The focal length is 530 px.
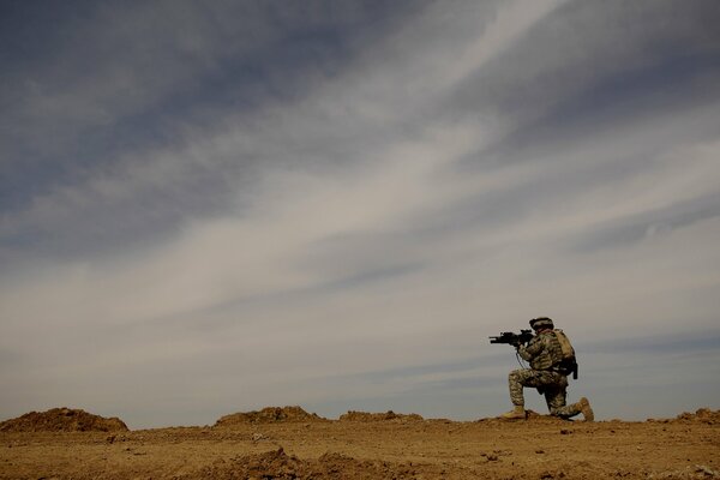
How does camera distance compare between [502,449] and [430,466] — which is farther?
[502,449]

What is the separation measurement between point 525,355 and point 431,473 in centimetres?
734

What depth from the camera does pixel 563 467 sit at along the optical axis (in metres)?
6.33

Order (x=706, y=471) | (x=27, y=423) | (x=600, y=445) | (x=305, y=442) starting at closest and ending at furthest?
(x=706, y=471) → (x=600, y=445) → (x=305, y=442) → (x=27, y=423)

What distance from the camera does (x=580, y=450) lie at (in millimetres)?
7656

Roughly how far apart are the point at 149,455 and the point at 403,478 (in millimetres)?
4457

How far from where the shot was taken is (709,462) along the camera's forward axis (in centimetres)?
660

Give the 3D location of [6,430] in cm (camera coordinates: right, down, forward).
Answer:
(-850, 458, 1278)

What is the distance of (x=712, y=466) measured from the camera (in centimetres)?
632

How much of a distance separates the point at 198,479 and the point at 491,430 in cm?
592

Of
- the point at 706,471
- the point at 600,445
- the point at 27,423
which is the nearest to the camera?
the point at 706,471

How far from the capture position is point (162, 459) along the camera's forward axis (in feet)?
26.0

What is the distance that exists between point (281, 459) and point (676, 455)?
5183mm

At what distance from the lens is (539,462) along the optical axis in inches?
269

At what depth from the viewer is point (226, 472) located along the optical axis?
6.38 m

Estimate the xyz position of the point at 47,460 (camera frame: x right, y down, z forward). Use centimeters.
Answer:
(-497, 350, 845)

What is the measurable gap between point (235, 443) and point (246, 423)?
4263mm

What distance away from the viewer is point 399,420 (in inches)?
484

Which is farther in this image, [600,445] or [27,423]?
[27,423]

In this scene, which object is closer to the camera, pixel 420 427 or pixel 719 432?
pixel 719 432

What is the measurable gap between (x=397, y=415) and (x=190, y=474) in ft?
23.9

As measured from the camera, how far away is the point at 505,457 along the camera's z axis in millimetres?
7395

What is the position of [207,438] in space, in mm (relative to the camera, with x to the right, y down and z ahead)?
(-2923, 3794, 10148)
